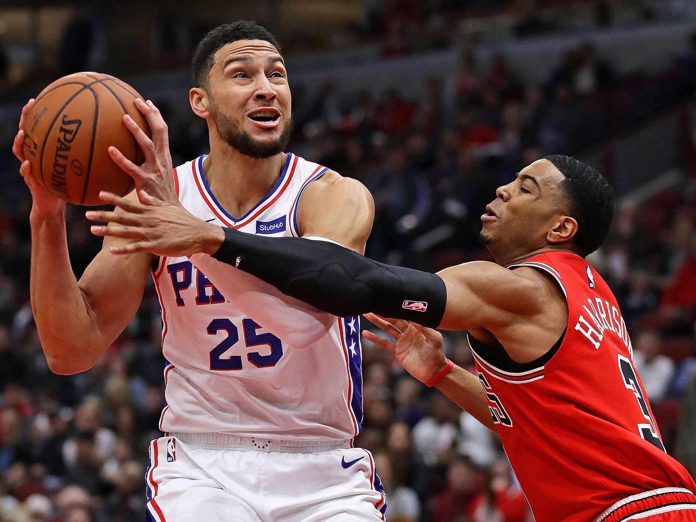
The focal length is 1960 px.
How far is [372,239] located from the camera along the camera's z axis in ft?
79.8

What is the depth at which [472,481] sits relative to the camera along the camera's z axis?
16364 mm

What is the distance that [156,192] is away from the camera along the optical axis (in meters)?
6.59

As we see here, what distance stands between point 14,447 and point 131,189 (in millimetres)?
16933

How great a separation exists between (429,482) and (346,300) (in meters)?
10.6

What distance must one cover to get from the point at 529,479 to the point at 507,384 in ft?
1.28

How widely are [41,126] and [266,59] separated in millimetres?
1457

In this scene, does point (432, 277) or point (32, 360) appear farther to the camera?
point (32, 360)

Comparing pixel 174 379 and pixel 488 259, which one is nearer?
pixel 174 379

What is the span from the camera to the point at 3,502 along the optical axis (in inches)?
805

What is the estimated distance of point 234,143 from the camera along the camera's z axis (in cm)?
819

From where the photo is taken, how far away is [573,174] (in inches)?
313

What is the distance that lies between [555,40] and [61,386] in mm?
12158

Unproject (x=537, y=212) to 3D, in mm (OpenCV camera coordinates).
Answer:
(762, -195, 7886)

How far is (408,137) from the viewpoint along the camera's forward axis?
29129mm

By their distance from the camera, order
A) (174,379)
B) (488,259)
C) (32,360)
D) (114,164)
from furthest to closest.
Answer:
(32,360) > (488,259) > (174,379) > (114,164)

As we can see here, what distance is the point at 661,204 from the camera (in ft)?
81.0

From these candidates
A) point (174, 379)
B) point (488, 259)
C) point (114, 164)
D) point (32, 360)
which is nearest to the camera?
point (114, 164)

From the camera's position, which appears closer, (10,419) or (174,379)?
(174,379)

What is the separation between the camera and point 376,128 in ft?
104

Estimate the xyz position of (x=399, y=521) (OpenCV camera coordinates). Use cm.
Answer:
(40, 204, 1542)

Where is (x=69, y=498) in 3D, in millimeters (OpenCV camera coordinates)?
(-2695, 2297, 18989)

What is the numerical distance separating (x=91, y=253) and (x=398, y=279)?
2236 cm
